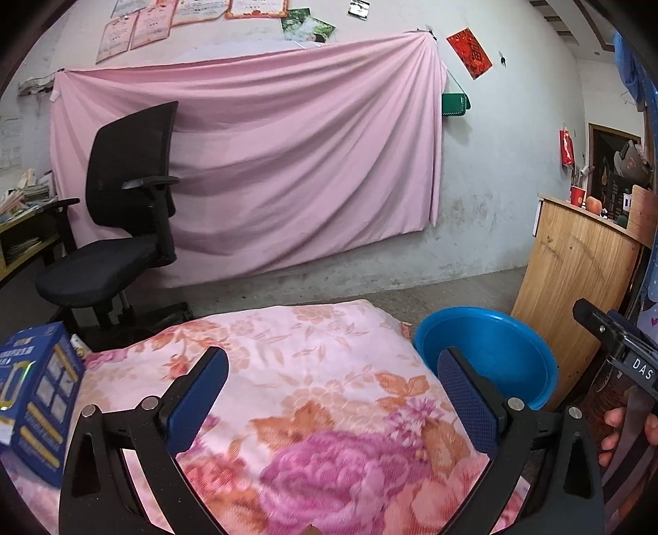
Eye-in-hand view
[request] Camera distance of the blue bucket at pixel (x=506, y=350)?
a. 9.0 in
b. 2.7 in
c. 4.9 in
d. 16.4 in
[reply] d
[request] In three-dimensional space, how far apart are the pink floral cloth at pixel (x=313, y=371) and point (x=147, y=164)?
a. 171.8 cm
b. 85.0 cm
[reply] b
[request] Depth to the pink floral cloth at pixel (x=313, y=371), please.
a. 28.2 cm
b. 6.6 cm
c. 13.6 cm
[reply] a
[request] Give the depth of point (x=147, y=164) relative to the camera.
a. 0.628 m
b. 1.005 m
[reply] a
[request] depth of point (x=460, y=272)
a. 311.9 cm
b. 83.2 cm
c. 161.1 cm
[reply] c
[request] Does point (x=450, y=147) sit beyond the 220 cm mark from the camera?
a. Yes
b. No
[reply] b
